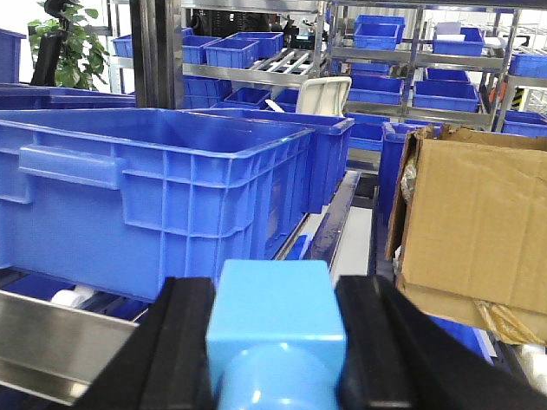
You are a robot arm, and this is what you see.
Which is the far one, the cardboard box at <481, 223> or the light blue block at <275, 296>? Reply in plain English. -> For the cardboard box at <481, 223> versus the light blue block at <275, 296>, the deeper object is the cardboard box.
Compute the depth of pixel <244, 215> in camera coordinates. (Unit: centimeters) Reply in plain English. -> In camera coordinates, pixel <244, 215> has a depth of 42.3 centimeters.
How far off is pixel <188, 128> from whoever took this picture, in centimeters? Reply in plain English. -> The distance from the camera to pixel <188, 128> is 79.9 centimeters.
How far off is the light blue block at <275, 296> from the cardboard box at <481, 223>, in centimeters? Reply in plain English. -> In the real scene, the cardboard box at <481, 223> and the light blue block at <275, 296> are separated by 40.1 centimeters, point to point.
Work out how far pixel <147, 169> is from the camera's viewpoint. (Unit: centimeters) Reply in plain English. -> Relative to the camera, pixel <147, 169> sits at a depth of 39.9 centimeters.
